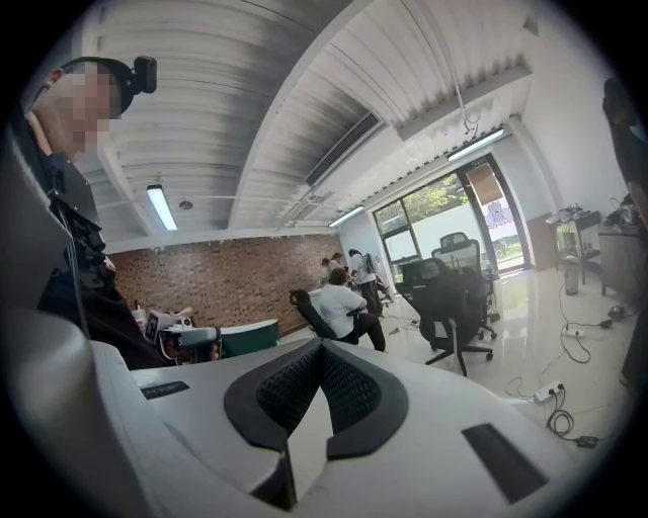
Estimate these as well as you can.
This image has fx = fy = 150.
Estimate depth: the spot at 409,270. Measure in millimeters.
1384 millimeters

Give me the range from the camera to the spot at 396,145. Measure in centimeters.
243.2 centimeters

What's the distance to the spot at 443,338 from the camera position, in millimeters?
1298 millimeters

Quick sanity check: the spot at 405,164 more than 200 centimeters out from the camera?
yep

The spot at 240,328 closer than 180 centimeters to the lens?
nope

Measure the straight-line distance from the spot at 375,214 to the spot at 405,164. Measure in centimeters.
276.3 centimeters

